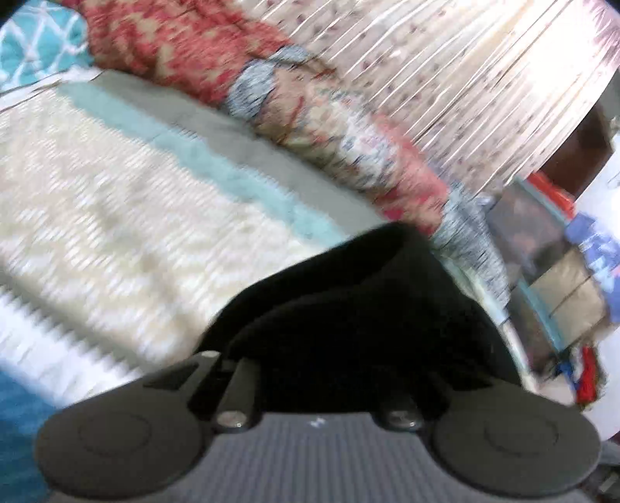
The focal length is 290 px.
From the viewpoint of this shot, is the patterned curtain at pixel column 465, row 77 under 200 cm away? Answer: Yes
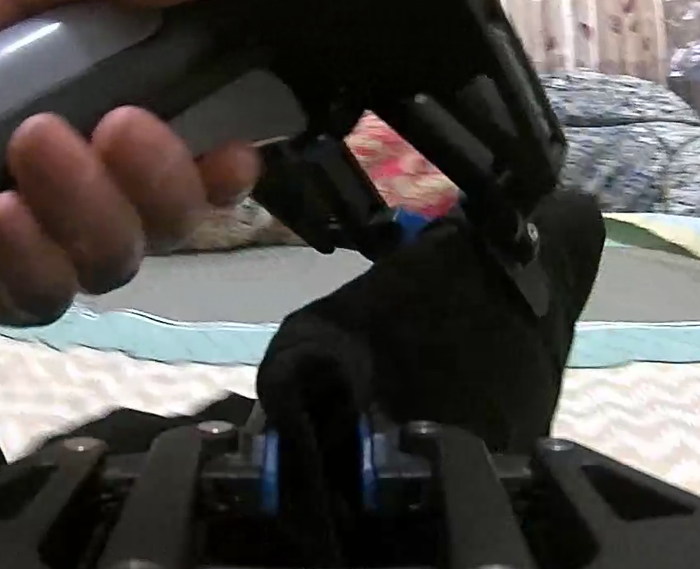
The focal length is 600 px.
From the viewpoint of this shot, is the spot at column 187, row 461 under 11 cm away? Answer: Yes
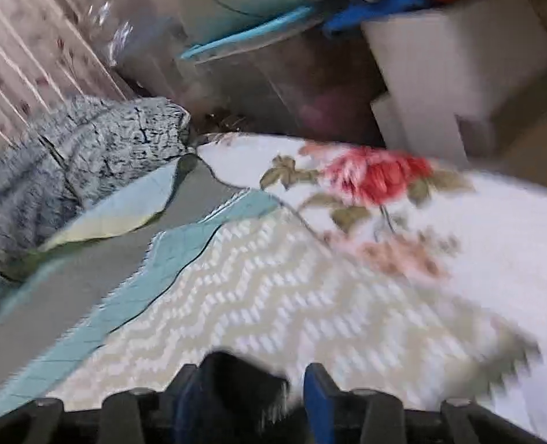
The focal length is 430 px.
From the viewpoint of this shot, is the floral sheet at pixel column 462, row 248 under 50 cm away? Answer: Yes
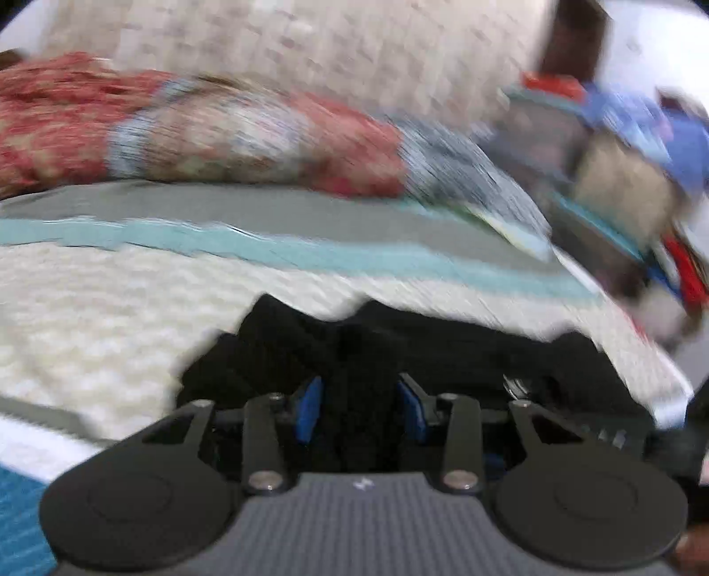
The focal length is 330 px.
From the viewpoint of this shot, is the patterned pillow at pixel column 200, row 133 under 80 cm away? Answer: Yes
